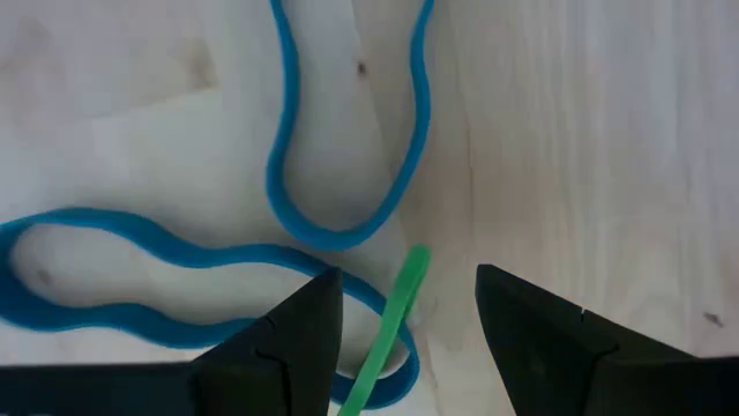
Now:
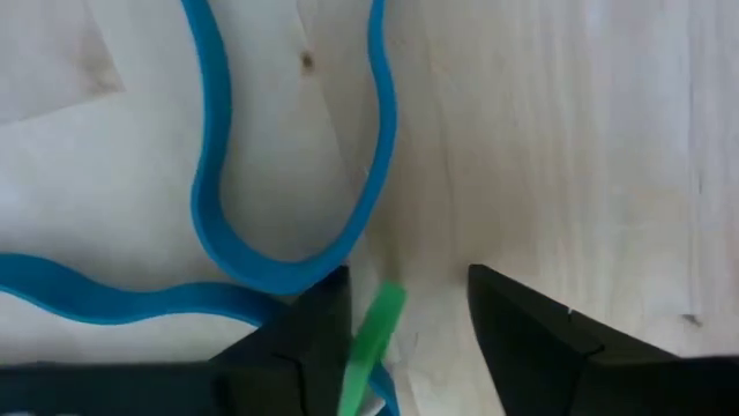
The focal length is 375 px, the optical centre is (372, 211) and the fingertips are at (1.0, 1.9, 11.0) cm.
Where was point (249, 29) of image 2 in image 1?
[319, 42]
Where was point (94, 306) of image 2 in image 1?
[177, 254]
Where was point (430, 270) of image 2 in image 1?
[449, 246]
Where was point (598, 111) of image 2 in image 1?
[596, 115]
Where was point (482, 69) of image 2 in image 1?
[499, 77]
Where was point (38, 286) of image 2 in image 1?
[136, 235]
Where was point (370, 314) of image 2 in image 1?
[403, 269]
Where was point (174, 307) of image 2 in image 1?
[243, 260]
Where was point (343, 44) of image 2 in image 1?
[390, 55]
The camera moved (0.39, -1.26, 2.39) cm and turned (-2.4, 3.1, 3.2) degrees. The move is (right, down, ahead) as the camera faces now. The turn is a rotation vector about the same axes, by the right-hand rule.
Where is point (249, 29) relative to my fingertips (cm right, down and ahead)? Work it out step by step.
Match in image 1: (319, 42)
Lens distortion: small
Without the rotation = (319, 42) rotated by (2.4, -3.1, -3.2) degrees = (287, 25)
Parallax in x = 287 - 249 = 38 px
Pixels from centre = 287 - 372 = -85 px
Depth = (focal length * move right - pixels from centre * move ahead) / parallax = (375 * 0.39 - (-85) * 2.39) / 38 = (146.25 - (-203.15)) / 38 = 349.4 / 38 = 9.2 cm
Right of the camera = (x - centre x) * depth / focal length = (249 - 372) * 9.2 / 375 = -3.0 cm
Down from the camera = (y - centre y) * depth / focal length = (29 - 211) * 9.2 / 375 = -4.5 cm
Offset = (right, down, depth) - fingertips = (-3.0, -4.5, 9.2) - (1.0, 1.9, 11.0) = (-4.0, -6.4, -1.8) cm
Would closing now pinch that exact spot? no
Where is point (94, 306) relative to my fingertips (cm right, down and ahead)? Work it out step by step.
Match in image 1: (177, 254)
Lens distortion: small
Without the rotation = (177, 254) rotated by (2.4, -3.1, -3.2) degrees = (154, 251)
Parallax in x = 154 - 94 = 60 px
Pixels from centre = 154 - 372 = -218 px
Depth = (focal length * move right - pixels from centre * move ahead) / parallax = (375 * 0.39 - (-218) * 2.39) / 60 = (146.25 - (-521.02)) / 60 = 667.27 / 60 = 11.1 cm
Right of the camera ≈ -8.4 cm
Down from the camera ≈ 2.8 cm
Offset = (right, down, depth) - fingertips = (-8.4, 2.8, 11.1) - (1.0, 1.9, 11.0) = (-9.4, 0.9, 0.1) cm
Would closing now pinch that exact spot? no
